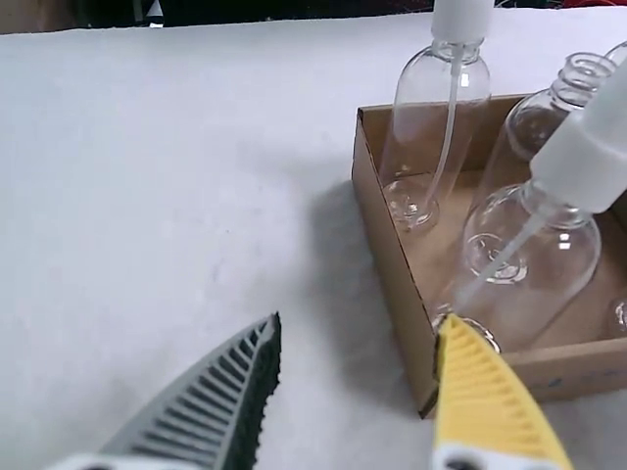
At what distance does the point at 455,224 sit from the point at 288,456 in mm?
169

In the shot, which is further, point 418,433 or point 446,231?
point 446,231

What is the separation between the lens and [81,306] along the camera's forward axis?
23.8 centimetres

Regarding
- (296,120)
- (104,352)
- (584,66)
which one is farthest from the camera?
(296,120)

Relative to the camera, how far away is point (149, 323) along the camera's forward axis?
232 millimetres

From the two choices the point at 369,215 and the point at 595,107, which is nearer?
the point at 595,107

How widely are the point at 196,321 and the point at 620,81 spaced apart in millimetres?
204

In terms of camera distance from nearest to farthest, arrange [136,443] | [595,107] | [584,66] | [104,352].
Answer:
[136,443], [595,107], [584,66], [104,352]

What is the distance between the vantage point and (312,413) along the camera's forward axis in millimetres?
206

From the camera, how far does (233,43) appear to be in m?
0.41

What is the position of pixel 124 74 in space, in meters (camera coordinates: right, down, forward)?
(-0.159, -0.136, 0.374)

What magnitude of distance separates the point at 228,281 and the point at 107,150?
147 millimetres

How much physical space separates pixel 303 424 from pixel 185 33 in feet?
1.22

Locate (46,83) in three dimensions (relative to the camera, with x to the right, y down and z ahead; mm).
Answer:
(-220, -126, 365)

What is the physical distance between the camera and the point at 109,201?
285 mm

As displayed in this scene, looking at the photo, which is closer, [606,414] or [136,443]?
[136,443]

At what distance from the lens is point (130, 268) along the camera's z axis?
25.4 cm

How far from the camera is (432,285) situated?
0.26m

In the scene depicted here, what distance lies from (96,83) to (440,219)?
296 mm

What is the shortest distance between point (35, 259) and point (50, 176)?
7.0 centimetres

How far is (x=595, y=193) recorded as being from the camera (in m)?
0.12

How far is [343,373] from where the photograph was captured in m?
0.22

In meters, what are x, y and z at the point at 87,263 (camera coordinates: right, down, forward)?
(-0.130, 0.016, 0.255)
